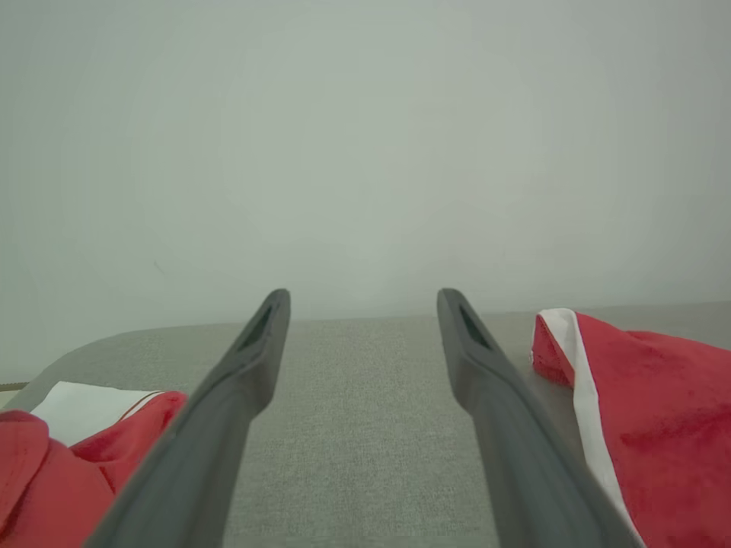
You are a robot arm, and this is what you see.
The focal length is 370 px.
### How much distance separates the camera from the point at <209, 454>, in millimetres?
63 mm

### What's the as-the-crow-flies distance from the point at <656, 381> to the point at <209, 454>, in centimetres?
29.1 cm

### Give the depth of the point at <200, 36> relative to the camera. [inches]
17.2 in

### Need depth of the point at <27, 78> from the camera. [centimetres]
42.9 cm

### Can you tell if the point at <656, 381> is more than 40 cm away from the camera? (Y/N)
N

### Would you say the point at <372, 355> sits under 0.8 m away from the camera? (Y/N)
Y

